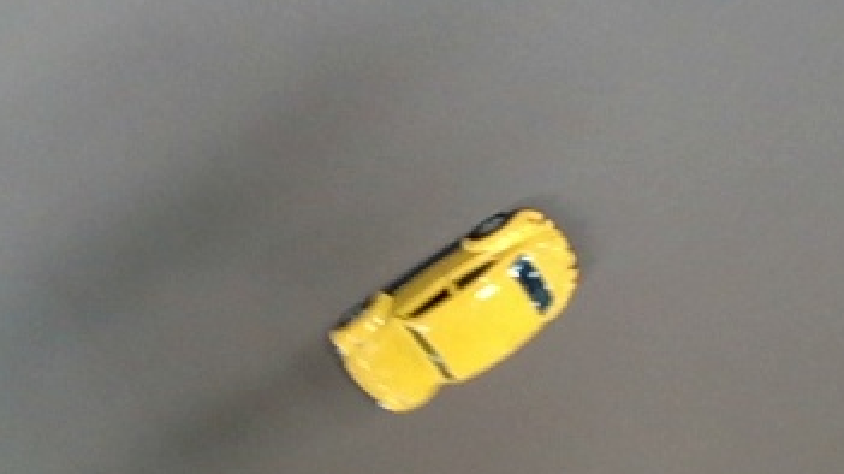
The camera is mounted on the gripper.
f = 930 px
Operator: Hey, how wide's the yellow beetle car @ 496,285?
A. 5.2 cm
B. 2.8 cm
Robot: A.
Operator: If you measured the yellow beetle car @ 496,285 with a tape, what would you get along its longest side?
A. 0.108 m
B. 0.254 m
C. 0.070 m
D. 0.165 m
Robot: A.
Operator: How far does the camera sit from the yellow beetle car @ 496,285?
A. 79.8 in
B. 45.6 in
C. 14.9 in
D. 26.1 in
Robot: C.
